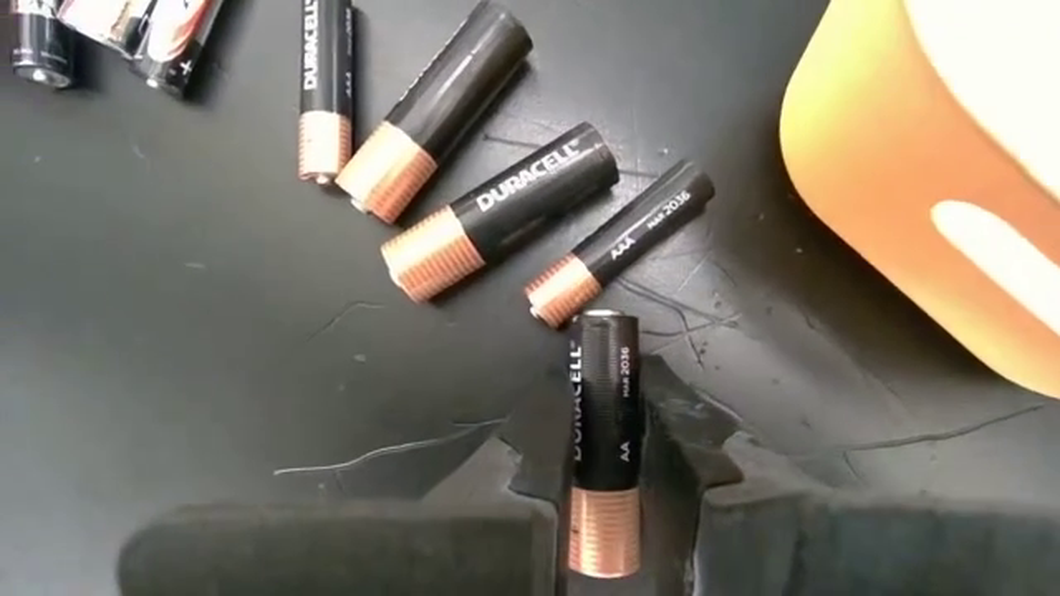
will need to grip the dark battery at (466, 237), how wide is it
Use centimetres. Roughly 1.4 cm.
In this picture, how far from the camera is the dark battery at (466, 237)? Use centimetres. Somewhere near 10.6 cm.
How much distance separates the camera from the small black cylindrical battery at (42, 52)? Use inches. 4.7 in.
